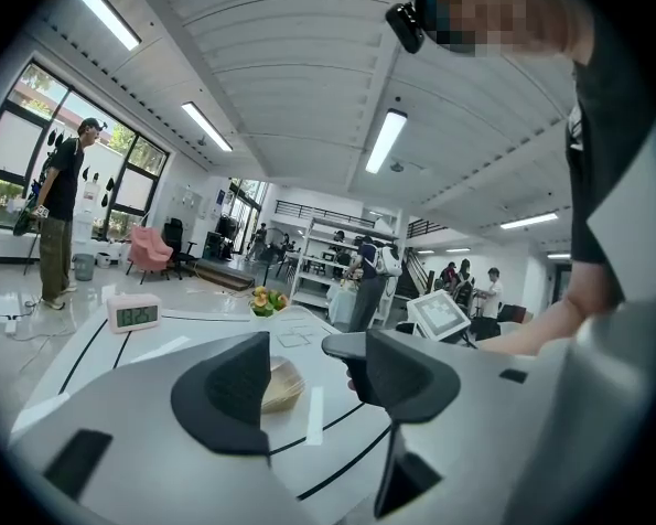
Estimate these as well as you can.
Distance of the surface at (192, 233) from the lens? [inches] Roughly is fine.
About 124 in

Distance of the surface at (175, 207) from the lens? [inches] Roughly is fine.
About 101 in

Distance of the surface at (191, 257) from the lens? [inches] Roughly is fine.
About 112 in

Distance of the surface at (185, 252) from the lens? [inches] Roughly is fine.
About 118 in

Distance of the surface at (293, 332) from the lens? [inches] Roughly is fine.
About 22 in

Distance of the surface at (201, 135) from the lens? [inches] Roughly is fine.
About 85 in

